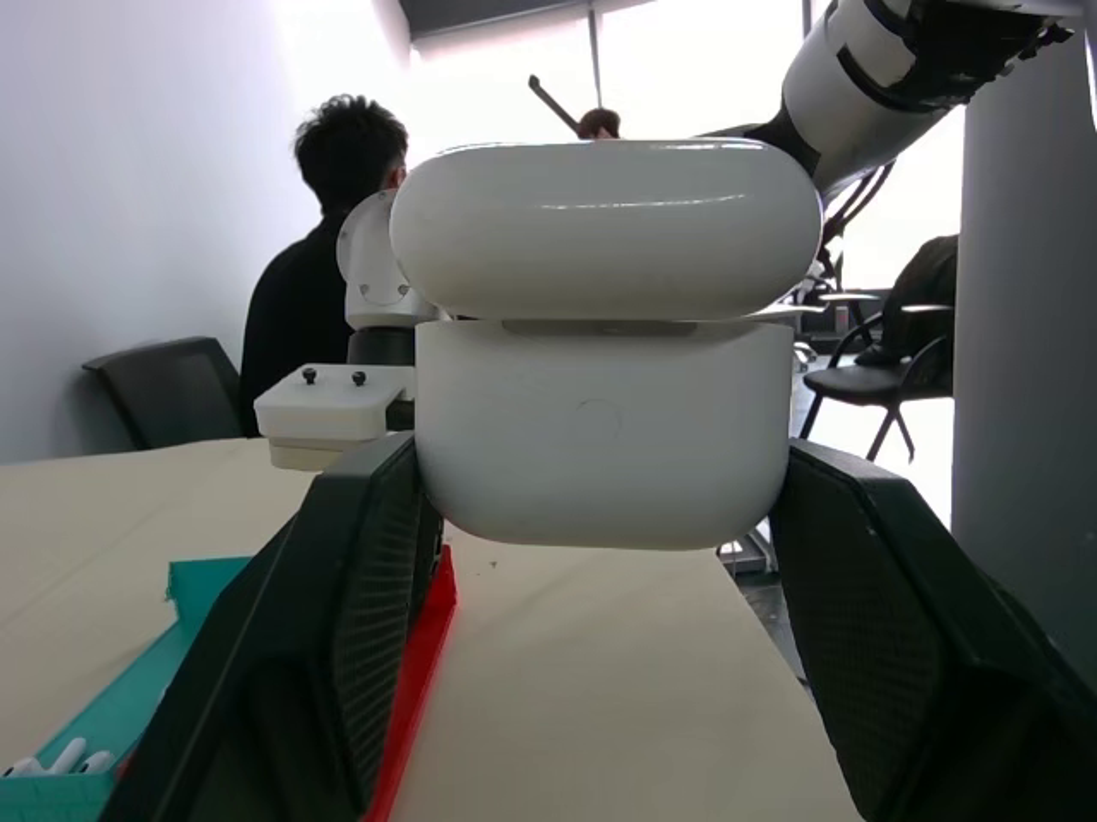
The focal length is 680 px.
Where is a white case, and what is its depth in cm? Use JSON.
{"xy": [609, 341], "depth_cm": 8.5}
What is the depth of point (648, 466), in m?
0.085
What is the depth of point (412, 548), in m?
0.090
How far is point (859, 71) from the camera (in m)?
0.281
